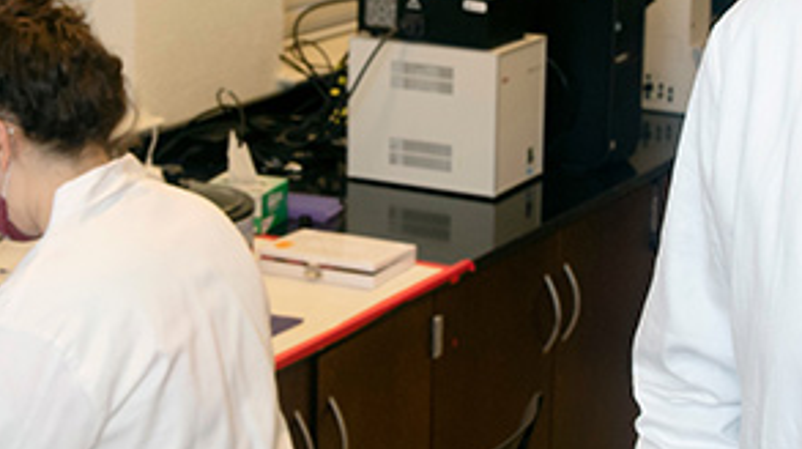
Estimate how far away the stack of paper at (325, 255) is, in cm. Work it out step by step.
Endpoints: (253, 243), (411, 266)
Actual span ≈ 25.1 cm
Span in pixels = √((411 − 253)² + (266 − 243)²) = 160 px
Focal length ≈ 1950 px
Distance from the camera = focal length × actual span / span in pixels = 1950 × 25.1 / 160 = 305.9 cm
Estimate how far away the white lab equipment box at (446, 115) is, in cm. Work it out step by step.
Endpoints: (347, 115), (544, 115)
Actual span ≈ 35.3 cm
Span in pixels = 544 − 347 = 197 px
Distance from the camera = focal length × actual span / span in pixels = 1950 × 35.3 / 197 = 349.4 cm
